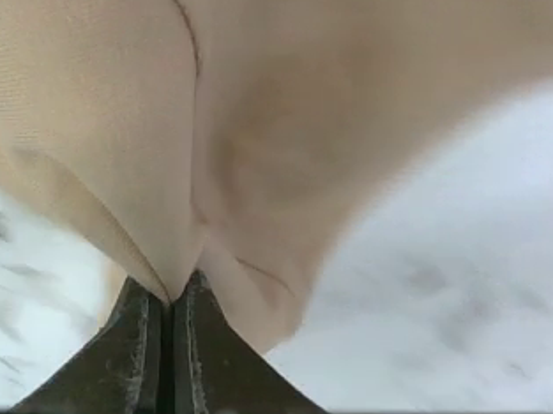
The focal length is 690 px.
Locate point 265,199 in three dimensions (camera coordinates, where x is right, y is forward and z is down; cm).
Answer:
(-0.4, 21.4, -0.2)

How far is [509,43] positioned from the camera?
0.208 metres

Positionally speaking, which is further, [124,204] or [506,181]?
[506,181]

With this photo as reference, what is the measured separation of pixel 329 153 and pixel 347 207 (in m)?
0.022

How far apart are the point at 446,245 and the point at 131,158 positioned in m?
0.142

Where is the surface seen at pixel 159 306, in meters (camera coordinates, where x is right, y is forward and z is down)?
(-0.020, 0.117, 0.017)

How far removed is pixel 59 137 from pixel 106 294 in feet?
0.297

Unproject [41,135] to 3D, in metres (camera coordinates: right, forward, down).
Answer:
(-0.050, 0.143, -0.015)

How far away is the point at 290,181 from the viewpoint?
21.3 centimetres

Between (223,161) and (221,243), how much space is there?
0.029 metres

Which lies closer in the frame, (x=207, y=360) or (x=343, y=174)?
(x=207, y=360)

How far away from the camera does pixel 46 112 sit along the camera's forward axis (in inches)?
5.58

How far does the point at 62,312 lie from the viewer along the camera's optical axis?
0.718 ft

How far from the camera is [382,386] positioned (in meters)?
0.281

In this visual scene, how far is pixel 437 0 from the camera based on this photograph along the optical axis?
7.72 inches

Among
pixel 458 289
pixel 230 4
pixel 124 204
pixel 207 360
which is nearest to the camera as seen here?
pixel 207 360

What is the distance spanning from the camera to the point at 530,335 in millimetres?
287

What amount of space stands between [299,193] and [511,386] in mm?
147

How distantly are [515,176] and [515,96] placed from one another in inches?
1.22

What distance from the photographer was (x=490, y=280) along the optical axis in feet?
0.866

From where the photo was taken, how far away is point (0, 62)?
14.4 cm

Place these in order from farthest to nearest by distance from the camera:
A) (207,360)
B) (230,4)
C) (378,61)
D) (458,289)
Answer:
1. (458,289)
2. (378,61)
3. (230,4)
4. (207,360)

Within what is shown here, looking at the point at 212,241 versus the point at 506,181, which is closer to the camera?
the point at 212,241
